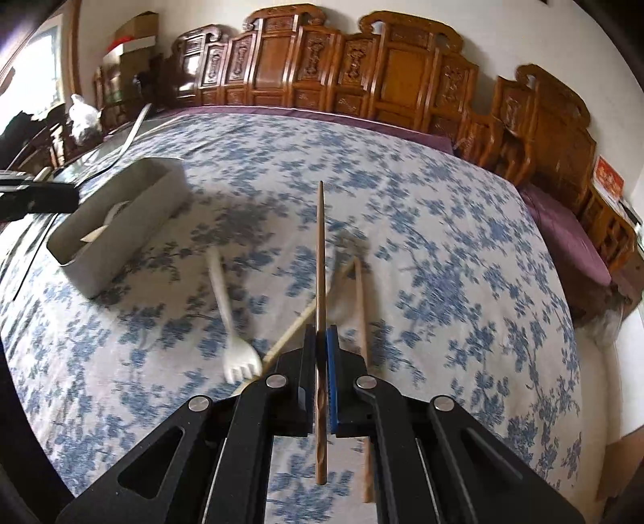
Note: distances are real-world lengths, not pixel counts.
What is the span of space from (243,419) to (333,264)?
18.3cm

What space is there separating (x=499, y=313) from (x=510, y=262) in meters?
0.104

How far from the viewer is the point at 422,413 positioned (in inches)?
2.55

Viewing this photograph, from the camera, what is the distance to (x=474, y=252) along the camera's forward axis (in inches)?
10.37

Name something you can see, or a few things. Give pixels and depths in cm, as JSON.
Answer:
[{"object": "grey tray", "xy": [121, 226], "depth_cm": 19.2}, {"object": "pale chopstick", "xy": [298, 327], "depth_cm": 18.5}, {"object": "white plastic fork", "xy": [240, 356], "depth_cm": 16.4}]

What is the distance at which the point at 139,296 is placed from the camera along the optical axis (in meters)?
0.189

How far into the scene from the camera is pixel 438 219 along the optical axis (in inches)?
11.85

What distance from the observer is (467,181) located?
404 millimetres

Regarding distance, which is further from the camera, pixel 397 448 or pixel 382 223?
pixel 382 223

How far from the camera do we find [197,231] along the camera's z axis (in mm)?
251

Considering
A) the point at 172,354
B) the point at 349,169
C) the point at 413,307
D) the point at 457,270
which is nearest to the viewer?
the point at 172,354

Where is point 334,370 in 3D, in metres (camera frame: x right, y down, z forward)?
(0.005, 0.036, 0.087)

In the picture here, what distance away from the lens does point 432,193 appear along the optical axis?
1.139ft

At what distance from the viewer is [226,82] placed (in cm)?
110.3

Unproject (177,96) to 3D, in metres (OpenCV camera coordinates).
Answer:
(-1.039, -1.273, 1.229)

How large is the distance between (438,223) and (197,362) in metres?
0.309

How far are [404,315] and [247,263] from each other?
0.487ft

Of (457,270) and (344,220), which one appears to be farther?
(344,220)
